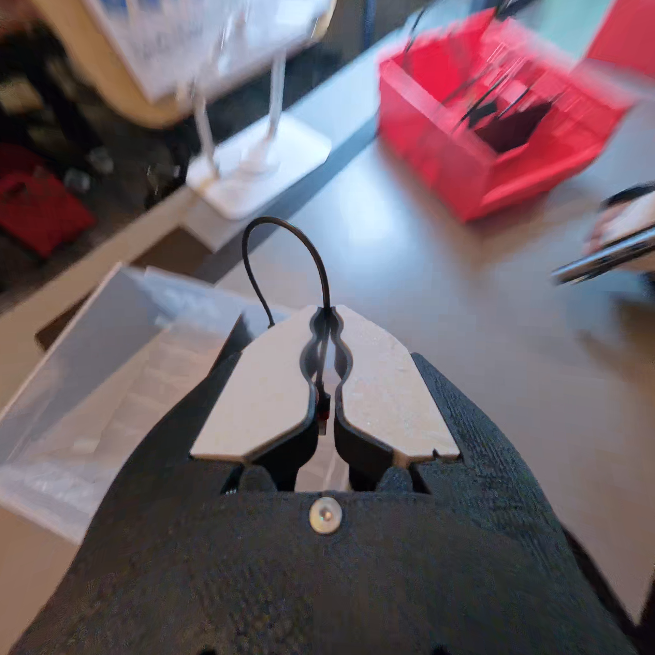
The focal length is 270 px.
The depth offset of the surface at (127,153) relative to the surface at (641,437) is 54.0 inches.
The depth offset of the surface at (106,122) relative to the surface at (299,294) is 55.6 inches.
Looking at the surface at (213,107) and the surface at (587,447), the camera sits closer to the surface at (587,447).
distance from the surface at (103,290) to the surface at (213,107) is roughly 82.7 inches
